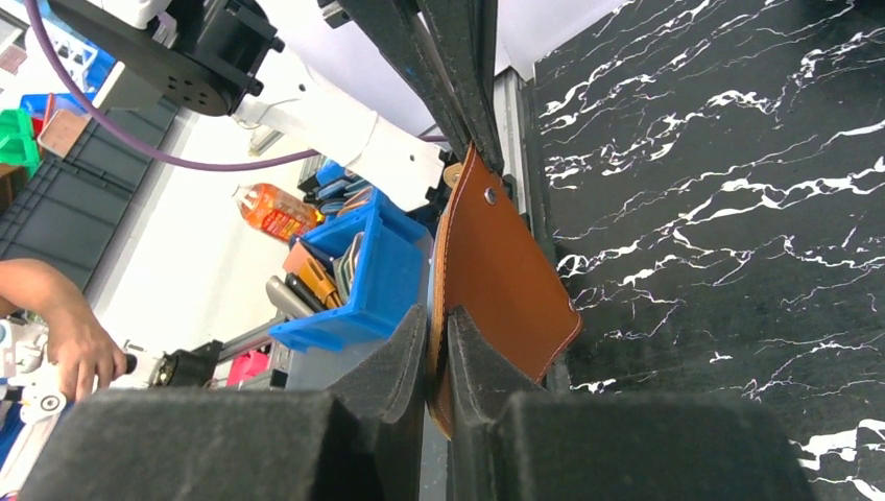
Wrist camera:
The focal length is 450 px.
distance left right from fingers to the blue bin at (365,275)?
A. left 9.2 centimetres B. right 9.2 centimetres
Answer: A
How far is the card holder at (502,270) in front of your fingers, counting only the gripper's forward direction?
A. 4.9 centimetres B. 3.0 centimetres
Answer: B
Looking at the image, how far left or right of the fingertips is the card holder at (502,270)?
A. right 2.6 centimetres B. left 2.6 centimetres
Answer: A
Distance the end effector must still advance to draw level with the blue bin at (365,275)?
A. 14.4 centimetres B. 7.8 centimetres C. 26.6 centimetres D. 4.3 centimetres
Answer: C
